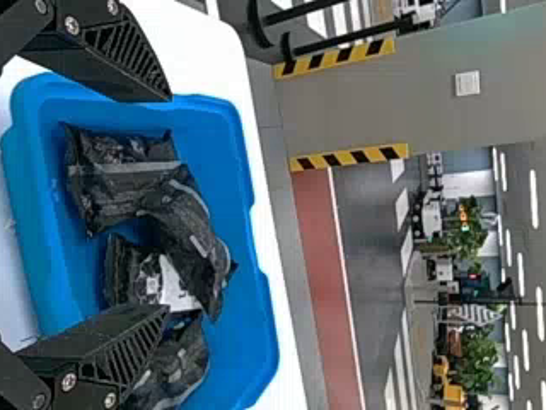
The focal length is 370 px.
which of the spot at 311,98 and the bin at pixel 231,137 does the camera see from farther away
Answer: The spot at 311,98, I'd say.
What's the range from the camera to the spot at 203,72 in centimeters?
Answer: Somewhere near 50 cm.
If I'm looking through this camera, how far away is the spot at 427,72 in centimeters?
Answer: 205 cm or so.
